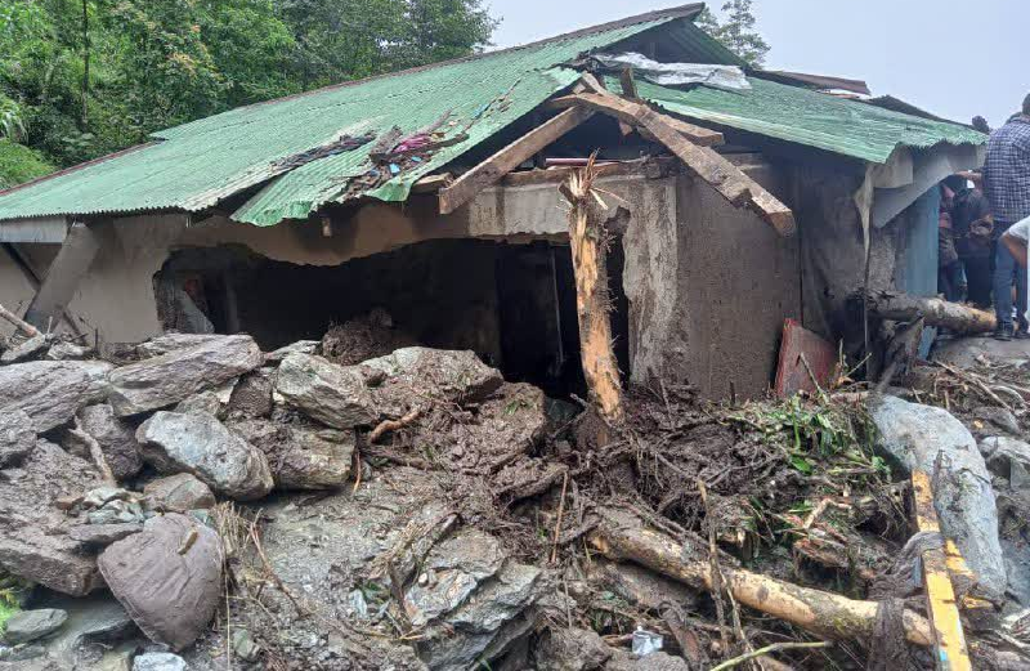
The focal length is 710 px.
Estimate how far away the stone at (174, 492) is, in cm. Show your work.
Endpoints: (144, 498), (211, 490)
Physical size ≈ 33.1 cm
Apparent size = √((211 − 144)² + (498 − 490)²) = 67 px
Distance from the camera = focal length × physical size ÷ apparent size = 710 × 33.1 ÷ 67 = 350.8 cm
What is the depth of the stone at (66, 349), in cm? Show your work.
Endpoints: (46, 352), (92, 351)
Physical size ≈ 33.5 cm
Apparent size = √((92 − 46)² + (352 − 351)²) = 46 px
Distance from the camera = focal length × physical size ÷ apparent size = 710 × 33.5 ÷ 46 = 517.1 cm
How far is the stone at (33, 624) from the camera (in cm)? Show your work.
Endpoints: (3, 630), (68, 618)
Physical size ≈ 25.9 cm
Apparent size = √((68 − 3)² + (630 − 618)²) = 66 px
Distance from the camera = focal length × physical size ÷ apparent size = 710 × 25.9 ÷ 66 = 278.6 cm
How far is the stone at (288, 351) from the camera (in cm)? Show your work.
Endpoints: (264, 357), (320, 344)
Physical size ≈ 39.0 cm
Apparent size = √((320 − 264)² + (357 − 344)²) = 57 px
Distance from the camera = focal length × physical size ÷ apparent size = 710 × 39.0 ÷ 57 = 485.8 cm
